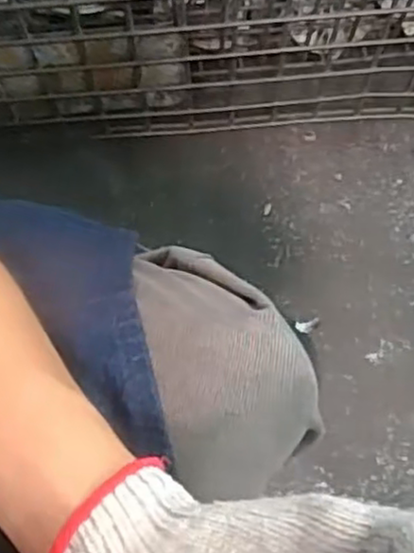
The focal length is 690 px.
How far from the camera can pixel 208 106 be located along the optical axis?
747mm

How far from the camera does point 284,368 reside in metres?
0.344

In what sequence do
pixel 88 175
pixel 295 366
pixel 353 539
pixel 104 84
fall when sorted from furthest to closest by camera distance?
1. pixel 88 175
2. pixel 104 84
3. pixel 295 366
4. pixel 353 539

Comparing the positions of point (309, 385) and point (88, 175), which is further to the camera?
point (88, 175)

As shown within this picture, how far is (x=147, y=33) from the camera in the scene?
61.4 cm

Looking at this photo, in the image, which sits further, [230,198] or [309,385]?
[230,198]

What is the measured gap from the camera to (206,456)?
1.086 ft

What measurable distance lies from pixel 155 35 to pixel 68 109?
0.173 metres

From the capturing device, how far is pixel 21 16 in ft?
2.255

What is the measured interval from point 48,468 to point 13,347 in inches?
2.51

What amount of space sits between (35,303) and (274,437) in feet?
0.443

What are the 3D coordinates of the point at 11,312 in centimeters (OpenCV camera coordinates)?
(-9.5, 1.6, 34.0)

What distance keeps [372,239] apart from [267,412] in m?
0.565

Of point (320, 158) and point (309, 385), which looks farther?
point (320, 158)

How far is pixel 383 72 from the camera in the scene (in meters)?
0.713

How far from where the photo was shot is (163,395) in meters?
0.332

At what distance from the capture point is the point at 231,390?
0.331 metres

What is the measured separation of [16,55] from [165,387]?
1.439 feet

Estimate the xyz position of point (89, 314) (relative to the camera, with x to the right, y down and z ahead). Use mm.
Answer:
(-59, 18, 352)

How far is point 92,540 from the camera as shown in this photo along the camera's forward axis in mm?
262

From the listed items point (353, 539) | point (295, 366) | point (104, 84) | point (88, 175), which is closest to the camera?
point (353, 539)

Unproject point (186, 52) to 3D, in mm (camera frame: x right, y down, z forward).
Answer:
(-20, -223, 657)

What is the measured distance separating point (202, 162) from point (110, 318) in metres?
0.562
